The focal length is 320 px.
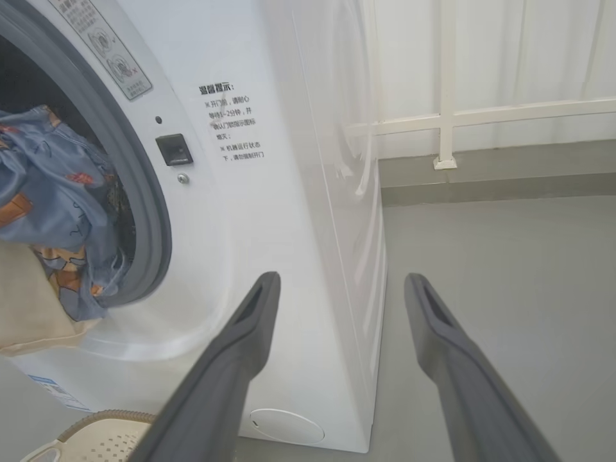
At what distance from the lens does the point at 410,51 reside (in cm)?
96.8

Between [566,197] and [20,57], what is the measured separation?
1174 mm

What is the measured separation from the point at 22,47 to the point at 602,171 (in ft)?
3.919

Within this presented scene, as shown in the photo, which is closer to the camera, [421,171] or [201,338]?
[201,338]

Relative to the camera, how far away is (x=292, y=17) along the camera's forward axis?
0.196m

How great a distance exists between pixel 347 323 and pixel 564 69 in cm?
106.8

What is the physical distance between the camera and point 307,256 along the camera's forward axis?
0.242 m

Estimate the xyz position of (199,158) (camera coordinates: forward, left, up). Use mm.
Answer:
(241, 79, 52)

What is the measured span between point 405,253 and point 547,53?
71.2 centimetres

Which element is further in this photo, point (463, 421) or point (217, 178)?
point (217, 178)

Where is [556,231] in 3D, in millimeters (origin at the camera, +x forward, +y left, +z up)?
(764, -650, 0)

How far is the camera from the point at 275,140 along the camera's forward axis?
20.0 cm

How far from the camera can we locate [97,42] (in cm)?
21.6

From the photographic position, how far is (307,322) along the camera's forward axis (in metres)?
0.283

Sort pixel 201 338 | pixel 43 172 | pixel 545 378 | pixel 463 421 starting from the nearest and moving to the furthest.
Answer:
pixel 463 421
pixel 43 172
pixel 201 338
pixel 545 378

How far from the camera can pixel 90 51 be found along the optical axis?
220mm

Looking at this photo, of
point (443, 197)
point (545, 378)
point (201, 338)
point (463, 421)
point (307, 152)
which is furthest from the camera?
point (443, 197)

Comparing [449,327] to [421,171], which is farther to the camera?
[421,171]

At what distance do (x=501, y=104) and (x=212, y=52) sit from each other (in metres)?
1.069

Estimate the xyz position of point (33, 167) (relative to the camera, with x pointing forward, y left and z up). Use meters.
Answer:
(0.281, 0.233, 0.053)

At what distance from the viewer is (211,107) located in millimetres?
199

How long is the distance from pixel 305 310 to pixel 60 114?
0.879 ft

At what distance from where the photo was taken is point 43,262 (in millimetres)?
358
